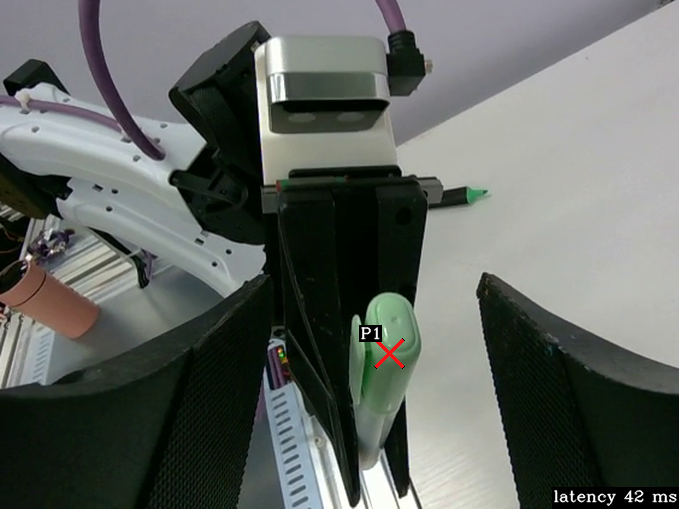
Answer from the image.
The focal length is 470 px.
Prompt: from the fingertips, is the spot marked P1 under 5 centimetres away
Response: yes

